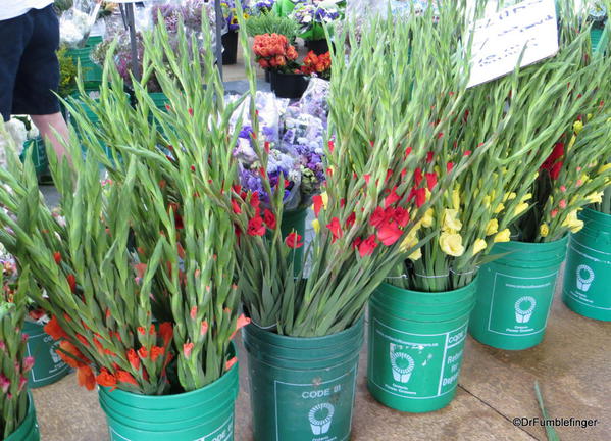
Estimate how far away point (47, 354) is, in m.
1.627
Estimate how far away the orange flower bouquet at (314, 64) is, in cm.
400.4
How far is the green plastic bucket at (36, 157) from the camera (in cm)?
317.0
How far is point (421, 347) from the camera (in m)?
1.490
